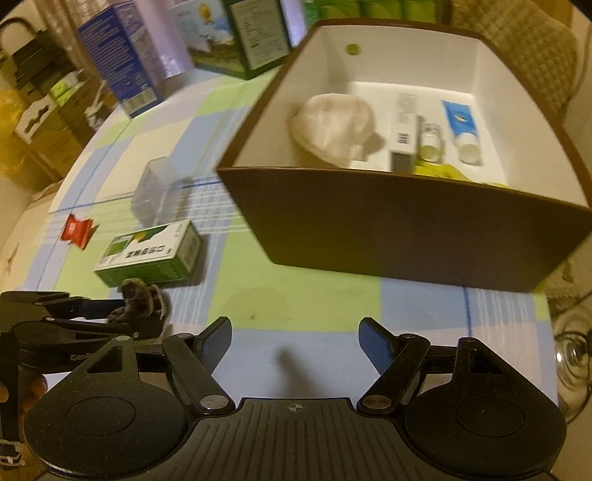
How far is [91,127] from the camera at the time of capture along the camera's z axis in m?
0.89

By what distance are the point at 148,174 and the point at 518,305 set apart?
0.40 m

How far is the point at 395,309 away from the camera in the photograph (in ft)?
0.67

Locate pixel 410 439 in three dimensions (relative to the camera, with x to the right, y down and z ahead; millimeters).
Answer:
(24, 38, 44)

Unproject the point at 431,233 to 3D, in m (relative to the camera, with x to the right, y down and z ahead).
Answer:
(0.082, -0.014, 0.153)

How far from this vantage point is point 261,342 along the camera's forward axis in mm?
213

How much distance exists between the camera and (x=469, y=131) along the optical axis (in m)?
0.27

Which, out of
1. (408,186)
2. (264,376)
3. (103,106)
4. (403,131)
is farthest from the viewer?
(103,106)

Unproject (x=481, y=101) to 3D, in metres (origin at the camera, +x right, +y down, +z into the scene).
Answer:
(0.275, -0.230, 0.291)

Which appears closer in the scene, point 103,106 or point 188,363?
point 188,363

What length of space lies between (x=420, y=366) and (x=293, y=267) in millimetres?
176

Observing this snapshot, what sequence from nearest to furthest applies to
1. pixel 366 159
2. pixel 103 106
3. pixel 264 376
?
1. pixel 264 376
2. pixel 366 159
3. pixel 103 106

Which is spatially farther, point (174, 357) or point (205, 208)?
point (205, 208)

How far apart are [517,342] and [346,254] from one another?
0.541 ft

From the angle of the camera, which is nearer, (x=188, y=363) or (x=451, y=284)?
(x=188, y=363)

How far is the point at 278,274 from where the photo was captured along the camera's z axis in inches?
9.53

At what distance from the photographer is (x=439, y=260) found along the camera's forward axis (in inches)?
6.94

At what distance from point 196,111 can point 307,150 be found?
28.5 centimetres

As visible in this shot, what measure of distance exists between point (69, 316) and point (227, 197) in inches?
8.46

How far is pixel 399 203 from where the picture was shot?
13.8 cm

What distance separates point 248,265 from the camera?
0.832 feet

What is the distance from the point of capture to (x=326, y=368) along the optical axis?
0.19 metres

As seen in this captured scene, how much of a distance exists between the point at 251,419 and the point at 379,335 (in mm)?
69
